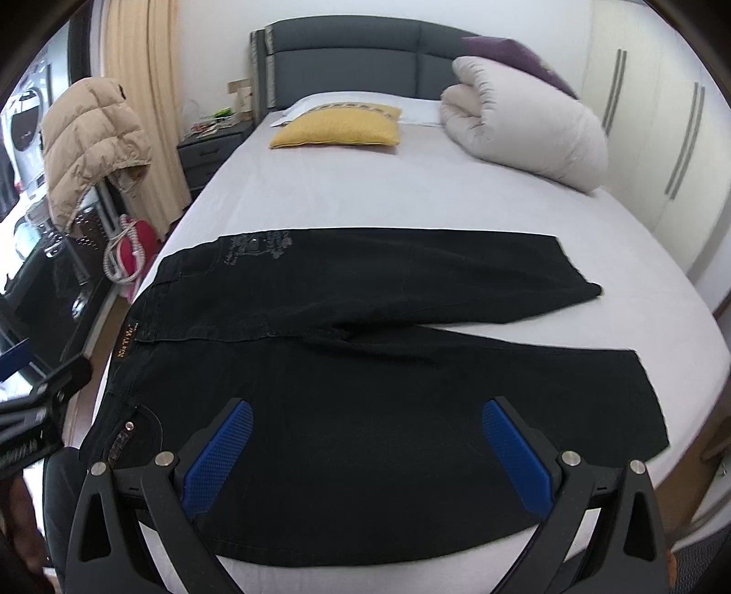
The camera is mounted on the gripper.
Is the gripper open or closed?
The gripper is open.
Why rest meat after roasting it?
Resting helps the meat keep its juices when it is cut.
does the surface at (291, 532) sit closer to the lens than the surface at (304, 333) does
yes
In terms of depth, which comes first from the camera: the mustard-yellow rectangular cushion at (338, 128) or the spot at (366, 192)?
the spot at (366, 192)
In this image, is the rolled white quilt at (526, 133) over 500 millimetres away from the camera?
yes
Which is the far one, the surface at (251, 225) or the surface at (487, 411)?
the surface at (251, 225)
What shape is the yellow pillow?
Roughly rectangular
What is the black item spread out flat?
A pair of pants
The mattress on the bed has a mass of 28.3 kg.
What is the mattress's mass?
The mattress has a mass of 28.3 kg.
